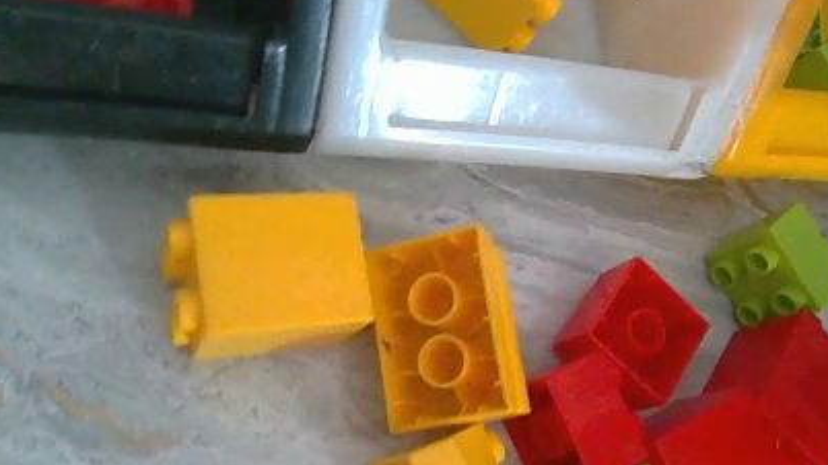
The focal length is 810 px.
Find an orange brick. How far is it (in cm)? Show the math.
Pixel: (447, 326)
Edge pixels: (432, 234), (459, 424)
Size in the image = sqrt((459 - 432)**2 + (424 - 234)**2) = 192 px
Actual size ~ 4.8 cm
Depth = focal length * actual size / size in the image = 810 * 4.8 / 192 = 20.2 cm
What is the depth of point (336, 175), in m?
0.226
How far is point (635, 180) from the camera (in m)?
0.270
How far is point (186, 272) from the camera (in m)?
0.186
